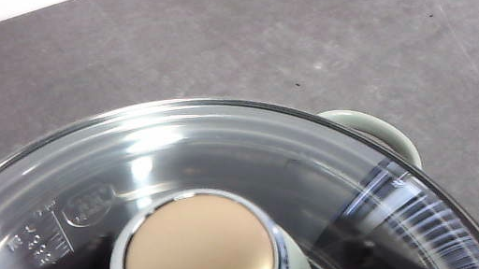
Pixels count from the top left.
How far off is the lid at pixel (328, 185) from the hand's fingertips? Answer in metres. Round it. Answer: 0.10m
